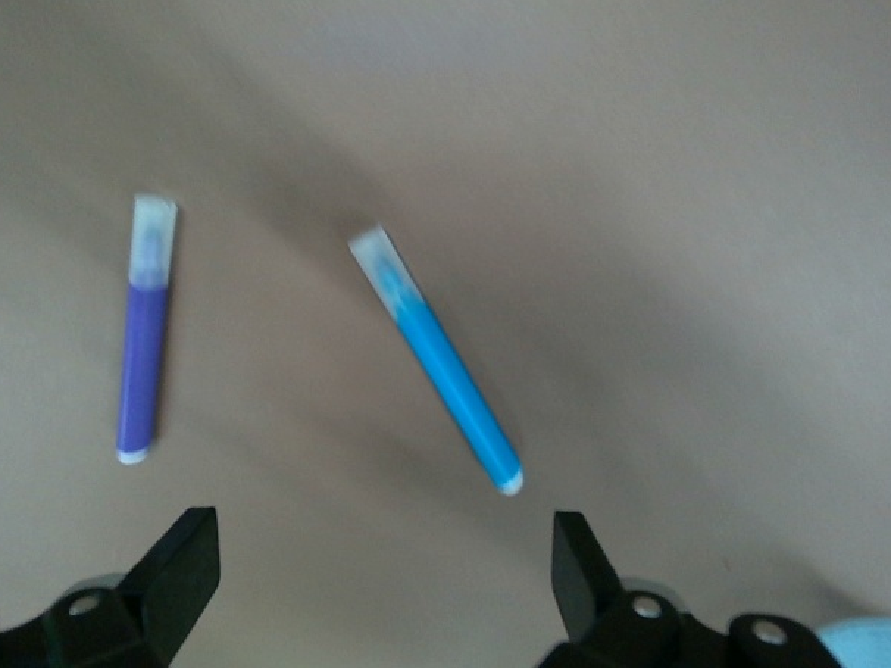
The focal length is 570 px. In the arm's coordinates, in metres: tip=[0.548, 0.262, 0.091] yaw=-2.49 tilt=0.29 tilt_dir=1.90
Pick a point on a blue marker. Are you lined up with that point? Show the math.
Blue marker: at (441, 367)
Where the gripper would land: (423, 370)
Offset right in the picture ≈ 0.008 m
Offset up in the picture ≈ 0.006 m
Picture right, in the arm's axes = (cos(yaw), sin(yaw)) = (cos(-2.49), sin(-2.49)) = (-0.795, -0.606)
Picture up, in the arm's axes = (-sin(yaw), cos(yaw)) = (0.606, -0.795)
Move = offset right × picture right + offset up × picture up = 0.008 × (-0.795, -0.606) + 0.006 × (0.606, -0.795) = (-0.003, -0.010) m
Goal = tip + move = (0.548, 0.262) + (-0.003, -0.010) = (0.545, 0.252) m
Distance to move = √((-0.003)² + (-0.010)²) = 0.010 m
Lined up (within 0.02 m)? 0.010 < 0.02, so yes
